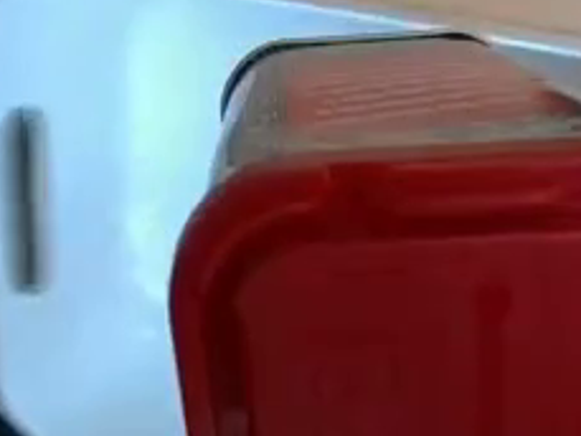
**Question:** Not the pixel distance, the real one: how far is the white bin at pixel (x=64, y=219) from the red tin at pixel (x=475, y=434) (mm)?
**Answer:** 212

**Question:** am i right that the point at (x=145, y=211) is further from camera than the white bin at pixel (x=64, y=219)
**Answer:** yes

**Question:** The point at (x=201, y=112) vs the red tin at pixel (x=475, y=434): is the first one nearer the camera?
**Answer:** no

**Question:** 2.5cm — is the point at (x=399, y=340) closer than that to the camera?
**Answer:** no

